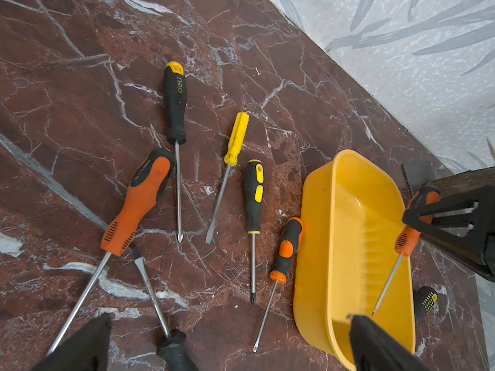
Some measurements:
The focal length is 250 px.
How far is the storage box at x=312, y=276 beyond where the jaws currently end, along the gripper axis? 14.6 centimetres
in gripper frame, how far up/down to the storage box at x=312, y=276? down by 12.1 centimetres
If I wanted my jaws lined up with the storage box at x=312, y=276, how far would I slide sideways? right by 9.7 centimetres
